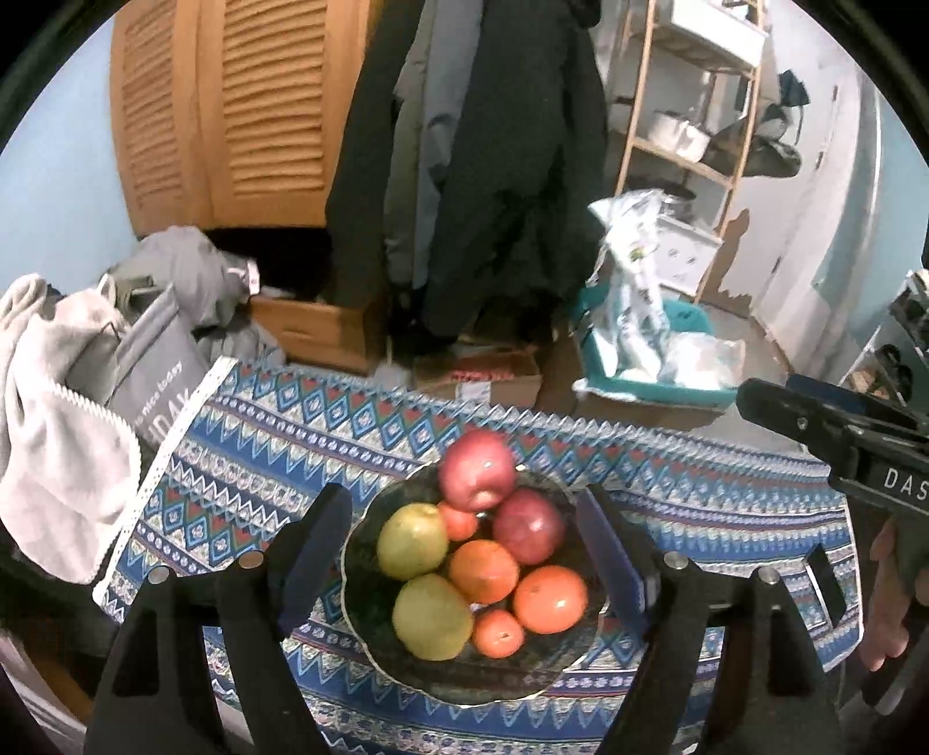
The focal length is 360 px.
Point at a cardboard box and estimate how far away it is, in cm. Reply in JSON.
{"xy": [508, 378], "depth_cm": 77.5}
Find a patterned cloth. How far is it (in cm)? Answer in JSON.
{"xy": [259, 444], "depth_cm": 37.6}
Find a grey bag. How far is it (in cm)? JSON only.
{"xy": [162, 365], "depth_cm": 37.6}
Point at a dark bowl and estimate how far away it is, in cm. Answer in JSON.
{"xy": [465, 680], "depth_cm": 24.7}
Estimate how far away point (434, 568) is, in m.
0.294
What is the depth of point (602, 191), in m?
0.515
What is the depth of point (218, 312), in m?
0.615
